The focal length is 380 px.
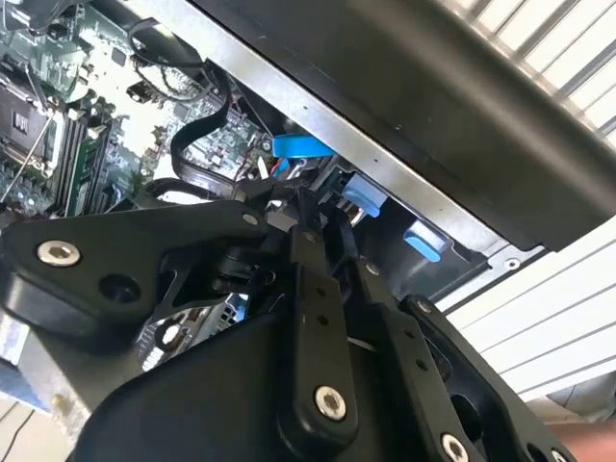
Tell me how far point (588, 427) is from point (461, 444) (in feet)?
2.184

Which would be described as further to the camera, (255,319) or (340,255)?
(340,255)

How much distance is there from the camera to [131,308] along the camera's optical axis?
0.067 m

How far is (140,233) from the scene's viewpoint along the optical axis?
8.4 centimetres

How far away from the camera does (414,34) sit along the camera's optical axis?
0.105 metres

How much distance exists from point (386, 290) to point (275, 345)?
0.159 ft

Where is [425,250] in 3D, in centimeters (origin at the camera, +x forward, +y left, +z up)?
(15.0, -4.7, -0.8)

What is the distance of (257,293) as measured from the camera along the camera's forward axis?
109 mm

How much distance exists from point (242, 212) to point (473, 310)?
1.055ft

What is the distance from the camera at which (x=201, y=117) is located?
1.003 feet

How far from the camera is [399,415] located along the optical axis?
7.4 centimetres

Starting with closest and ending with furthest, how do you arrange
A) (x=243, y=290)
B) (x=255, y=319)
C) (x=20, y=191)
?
(x=255, y=319) < (x=243, y=290) < (x=20, y=191)

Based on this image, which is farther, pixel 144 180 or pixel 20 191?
pixel 20 191

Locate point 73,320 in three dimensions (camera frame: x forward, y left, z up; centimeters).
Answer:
(6.4, 3.9, -1.5)

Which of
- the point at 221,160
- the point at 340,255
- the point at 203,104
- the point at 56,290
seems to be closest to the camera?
the point at 56,290

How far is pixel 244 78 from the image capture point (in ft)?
0.399

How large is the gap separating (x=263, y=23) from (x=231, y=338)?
0.291ft

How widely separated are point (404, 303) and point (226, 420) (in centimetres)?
7.1

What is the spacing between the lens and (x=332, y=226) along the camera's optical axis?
0.152 metres

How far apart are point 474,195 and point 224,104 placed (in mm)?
217

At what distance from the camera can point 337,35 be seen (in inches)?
4.23

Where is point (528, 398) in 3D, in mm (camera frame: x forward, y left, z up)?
(415, -244, -187)

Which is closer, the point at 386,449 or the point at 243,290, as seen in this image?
the point at 386,449
